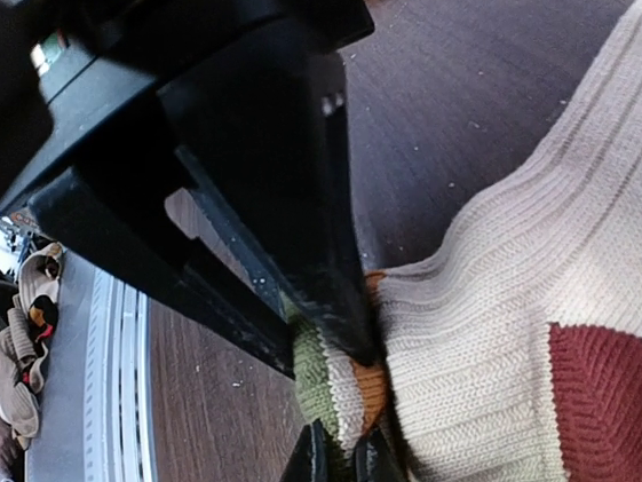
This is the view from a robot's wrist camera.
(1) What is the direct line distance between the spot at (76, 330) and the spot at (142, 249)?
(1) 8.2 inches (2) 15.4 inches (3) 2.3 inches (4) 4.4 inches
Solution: (2)
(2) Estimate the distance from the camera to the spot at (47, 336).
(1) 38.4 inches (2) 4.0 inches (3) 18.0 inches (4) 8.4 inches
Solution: (3)
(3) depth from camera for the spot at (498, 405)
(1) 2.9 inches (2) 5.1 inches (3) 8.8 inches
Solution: (1)
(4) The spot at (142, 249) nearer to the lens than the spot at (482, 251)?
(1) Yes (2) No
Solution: (1)
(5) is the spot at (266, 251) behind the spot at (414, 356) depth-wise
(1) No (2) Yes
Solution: (1)
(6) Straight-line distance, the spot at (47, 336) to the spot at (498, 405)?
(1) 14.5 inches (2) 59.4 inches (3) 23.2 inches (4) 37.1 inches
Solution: (3)
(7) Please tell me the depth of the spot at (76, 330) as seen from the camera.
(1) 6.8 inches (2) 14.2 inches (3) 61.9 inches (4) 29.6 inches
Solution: (2)
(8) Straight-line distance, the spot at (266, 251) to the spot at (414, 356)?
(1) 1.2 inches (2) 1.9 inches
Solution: (2)
